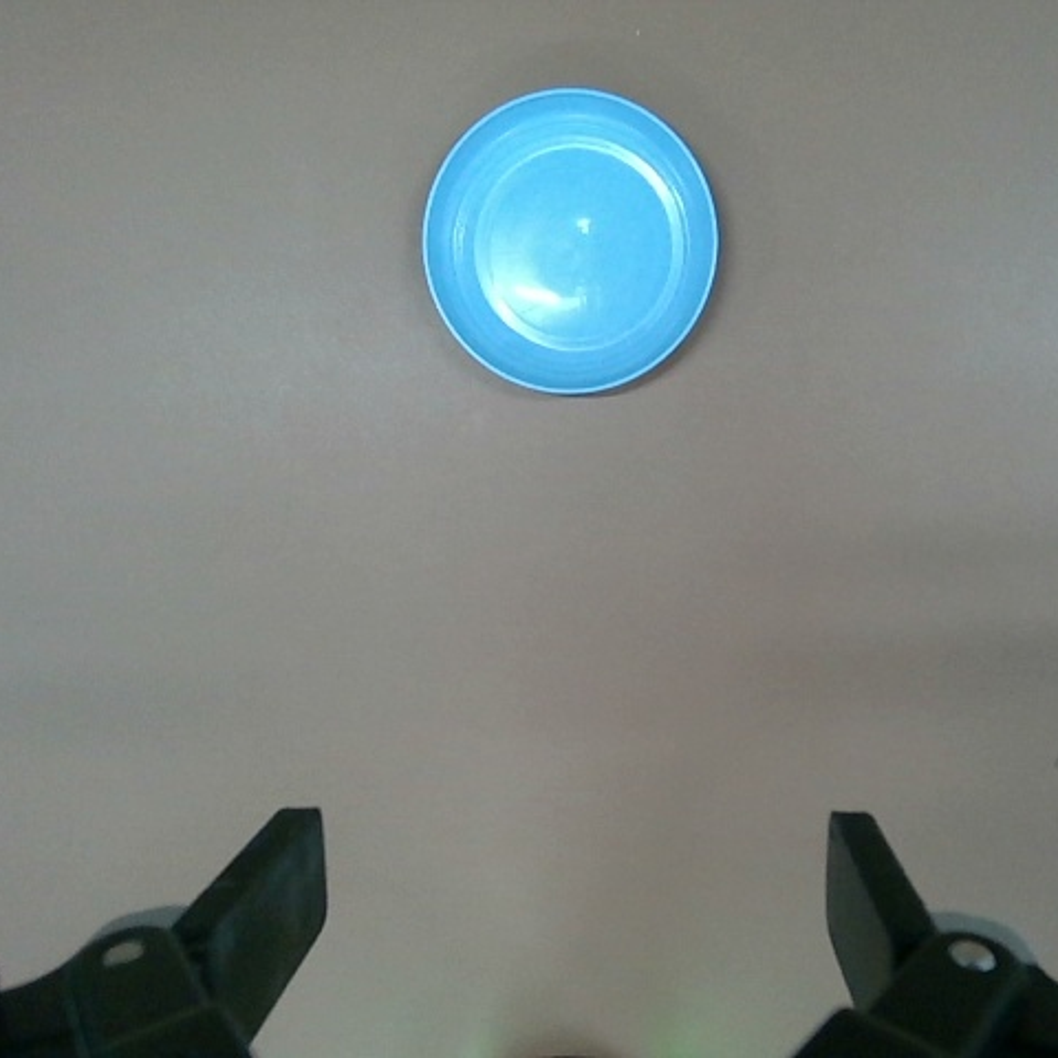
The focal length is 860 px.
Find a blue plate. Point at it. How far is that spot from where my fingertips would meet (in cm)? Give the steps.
Where the fingertips would meet: at (575, 861), depth ≈ 16.4 cm
Blue plate: at (569, 241), depth ≈ 59.1 cm
Ahead = object depth - fingertip depth = 59.1 - 16.4 = 42.7 cm
Right of the fingertips ≈ -3.0 cm
Down from the fingertips ≈ -26.8 cm
Total distance = sqrt(ahead^2 + right^2 + down^2) = sqrt(42.7^2 + (-3.0)^2 + (-26.8)^2) = 50.5 cm
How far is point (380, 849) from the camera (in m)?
0.660
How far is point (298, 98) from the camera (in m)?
0.588
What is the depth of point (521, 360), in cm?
59.3
